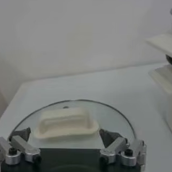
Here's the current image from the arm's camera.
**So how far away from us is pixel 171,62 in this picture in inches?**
12.0 inches

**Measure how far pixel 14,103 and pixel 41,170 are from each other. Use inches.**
17.8 inches

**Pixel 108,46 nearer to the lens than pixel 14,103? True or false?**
false

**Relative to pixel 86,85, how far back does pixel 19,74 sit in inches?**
3.6 inches

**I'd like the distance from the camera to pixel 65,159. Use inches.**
5.8 inches

